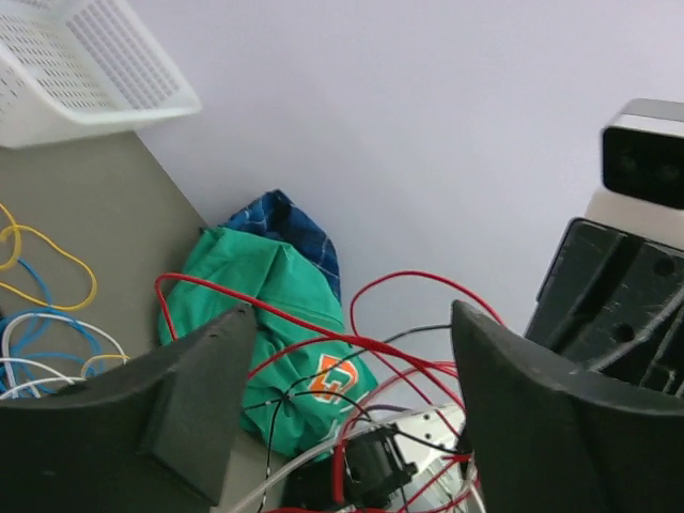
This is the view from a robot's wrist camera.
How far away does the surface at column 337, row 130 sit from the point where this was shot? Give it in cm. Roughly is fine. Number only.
68
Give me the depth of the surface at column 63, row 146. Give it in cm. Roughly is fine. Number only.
50
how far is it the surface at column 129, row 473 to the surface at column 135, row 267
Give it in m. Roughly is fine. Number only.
0.48
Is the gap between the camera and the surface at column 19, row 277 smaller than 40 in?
yes
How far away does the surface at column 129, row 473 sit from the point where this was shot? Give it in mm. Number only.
68
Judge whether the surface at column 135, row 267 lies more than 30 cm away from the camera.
yes
